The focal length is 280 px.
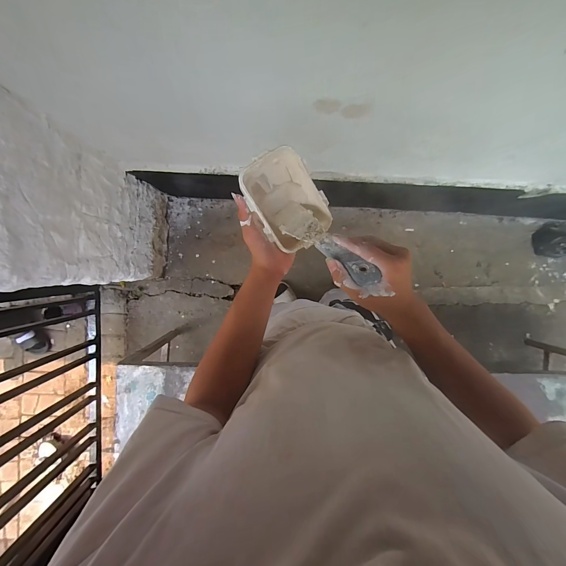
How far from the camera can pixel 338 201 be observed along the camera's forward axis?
1416mm

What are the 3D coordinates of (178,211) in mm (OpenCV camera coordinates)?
(-527, -362, 1402)

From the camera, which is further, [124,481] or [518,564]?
[124,481]

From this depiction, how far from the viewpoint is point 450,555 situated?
151 mm

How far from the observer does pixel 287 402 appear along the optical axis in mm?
259

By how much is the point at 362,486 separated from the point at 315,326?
0.859 feet

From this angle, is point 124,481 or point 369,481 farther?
point 124,481

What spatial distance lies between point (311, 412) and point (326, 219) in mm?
288

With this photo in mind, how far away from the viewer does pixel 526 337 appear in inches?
60.64

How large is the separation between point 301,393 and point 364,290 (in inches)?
5.98

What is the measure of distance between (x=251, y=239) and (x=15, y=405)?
175.5cm

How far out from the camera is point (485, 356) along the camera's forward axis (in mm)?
1602

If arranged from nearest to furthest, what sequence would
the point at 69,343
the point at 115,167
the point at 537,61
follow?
the point at 537,61 → the point at 115,167 → the point at 69,343

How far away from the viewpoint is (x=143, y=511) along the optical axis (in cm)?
19.1

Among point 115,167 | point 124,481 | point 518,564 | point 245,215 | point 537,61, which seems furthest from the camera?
point 115,167

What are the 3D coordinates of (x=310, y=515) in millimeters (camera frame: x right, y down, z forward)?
(17, 140, 167)

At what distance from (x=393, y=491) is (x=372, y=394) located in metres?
0.099

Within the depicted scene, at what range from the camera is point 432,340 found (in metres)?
0.359

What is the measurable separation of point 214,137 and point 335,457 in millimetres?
968

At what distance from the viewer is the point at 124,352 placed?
1.437 m

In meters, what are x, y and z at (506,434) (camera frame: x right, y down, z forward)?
(0.265, 0.180, 0.331)

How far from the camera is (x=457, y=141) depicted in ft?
2.961

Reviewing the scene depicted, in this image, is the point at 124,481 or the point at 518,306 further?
the point at 518,306
